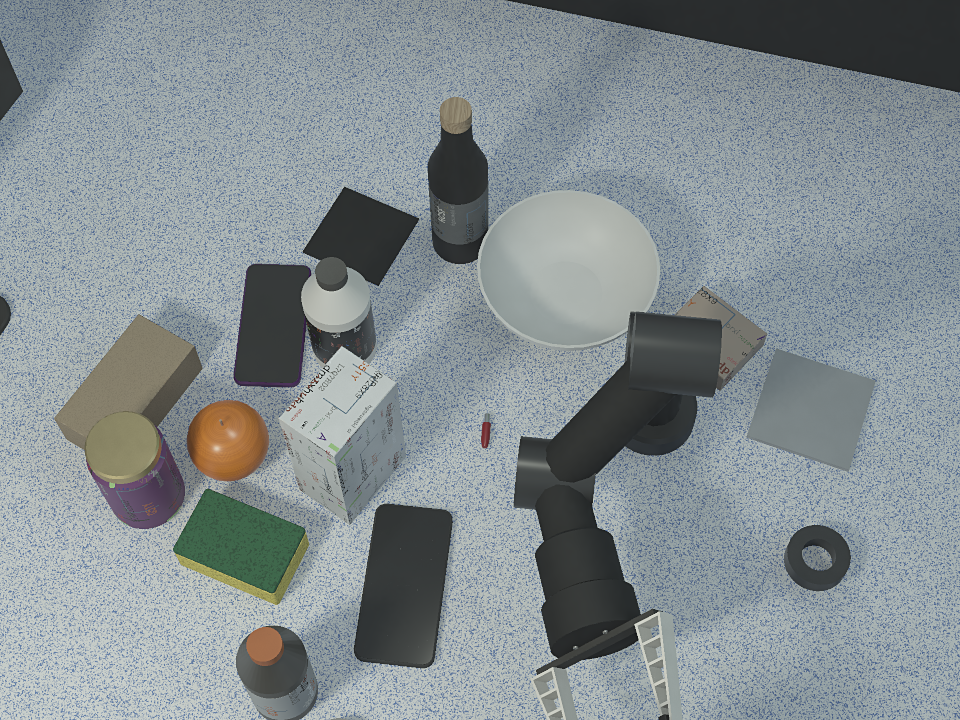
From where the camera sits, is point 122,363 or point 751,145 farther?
point 751,145

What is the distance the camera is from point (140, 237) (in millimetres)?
1658

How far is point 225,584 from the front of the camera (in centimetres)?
148.0

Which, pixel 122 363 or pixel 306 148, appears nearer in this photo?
pixel 122 363

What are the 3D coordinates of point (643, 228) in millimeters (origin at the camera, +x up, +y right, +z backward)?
(135, 168, -1593)

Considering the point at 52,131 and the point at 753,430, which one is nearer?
the point at 753,430

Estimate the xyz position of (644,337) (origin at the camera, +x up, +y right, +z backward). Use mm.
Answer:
(18, 134, -1268)

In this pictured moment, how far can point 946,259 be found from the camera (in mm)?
1638

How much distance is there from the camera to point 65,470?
5.038 feet

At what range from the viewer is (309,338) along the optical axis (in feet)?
5.252

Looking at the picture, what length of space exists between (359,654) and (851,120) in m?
0.802

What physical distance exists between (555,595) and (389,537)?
228mm

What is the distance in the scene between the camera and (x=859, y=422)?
5.073 ft

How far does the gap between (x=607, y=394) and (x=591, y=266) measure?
0.332 metres

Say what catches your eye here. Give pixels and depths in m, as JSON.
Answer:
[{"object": "phone", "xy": [271, 326], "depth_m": 1.598}, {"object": "bottle", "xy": [338, 312], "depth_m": 1.481}]

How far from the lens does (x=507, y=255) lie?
162.1 centimetres

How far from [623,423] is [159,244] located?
0.596 meters

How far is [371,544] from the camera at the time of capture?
1.489 metres
